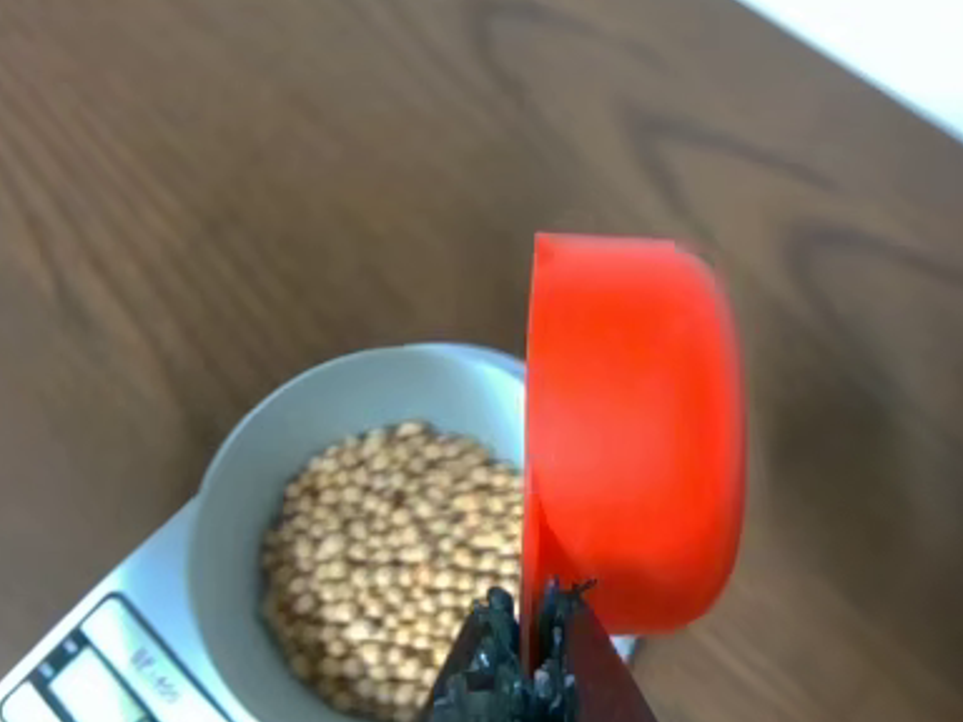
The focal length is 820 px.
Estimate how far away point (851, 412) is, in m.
0.337
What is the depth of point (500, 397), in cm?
25.2
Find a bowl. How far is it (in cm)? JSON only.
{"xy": [450, 384], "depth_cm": 25.9}
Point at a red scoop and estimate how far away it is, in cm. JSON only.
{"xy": [633, 379], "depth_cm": 10.8}
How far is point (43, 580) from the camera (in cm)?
30.5
